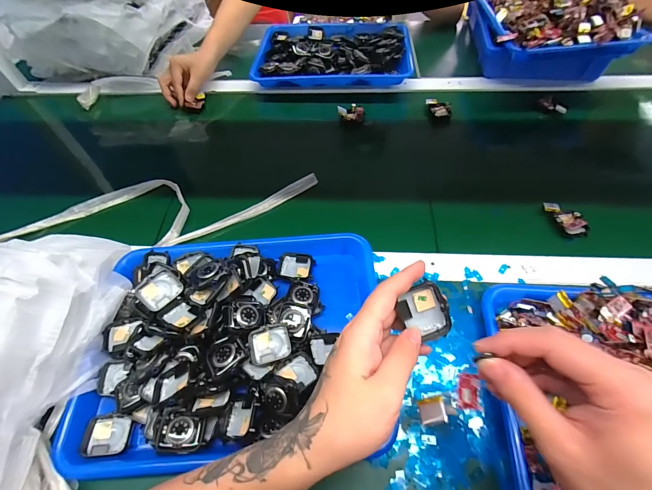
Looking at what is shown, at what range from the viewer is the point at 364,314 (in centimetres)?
22.7

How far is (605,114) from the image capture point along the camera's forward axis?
41.43 inches

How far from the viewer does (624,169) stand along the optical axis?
1.079 metres

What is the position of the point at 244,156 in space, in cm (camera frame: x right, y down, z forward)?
(-63.4, -68.9, 248.9)

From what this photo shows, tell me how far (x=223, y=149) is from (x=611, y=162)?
87.05 inches

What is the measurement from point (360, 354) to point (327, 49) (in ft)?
2.129

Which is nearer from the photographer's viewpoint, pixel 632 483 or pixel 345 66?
pixel 632 483

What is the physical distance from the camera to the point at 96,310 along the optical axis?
0.358 meters

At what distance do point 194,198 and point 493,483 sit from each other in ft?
7.836

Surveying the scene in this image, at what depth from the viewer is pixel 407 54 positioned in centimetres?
65.2

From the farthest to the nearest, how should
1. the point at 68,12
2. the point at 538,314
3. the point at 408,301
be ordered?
the point at 68,12
the point at 538,314
the point at 408,301

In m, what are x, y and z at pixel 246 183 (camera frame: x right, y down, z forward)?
(-0.643, -0.491, 2.560)

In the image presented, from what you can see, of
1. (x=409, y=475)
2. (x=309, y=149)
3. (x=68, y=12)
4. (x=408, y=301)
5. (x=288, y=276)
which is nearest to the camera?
(x=408, y=301)

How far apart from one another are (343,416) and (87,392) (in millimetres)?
303

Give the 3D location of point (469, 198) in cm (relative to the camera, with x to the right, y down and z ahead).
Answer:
(60.4, -19.6, 133.6)

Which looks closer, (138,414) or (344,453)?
(344,453)

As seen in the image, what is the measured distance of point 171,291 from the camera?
0.368 m

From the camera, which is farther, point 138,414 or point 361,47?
point 361,47

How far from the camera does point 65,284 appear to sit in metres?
0.312

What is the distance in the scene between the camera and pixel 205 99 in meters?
0.657

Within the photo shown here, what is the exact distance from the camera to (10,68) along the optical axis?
2.181ft

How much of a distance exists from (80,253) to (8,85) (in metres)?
0.587

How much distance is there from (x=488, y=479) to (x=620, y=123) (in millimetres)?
1251
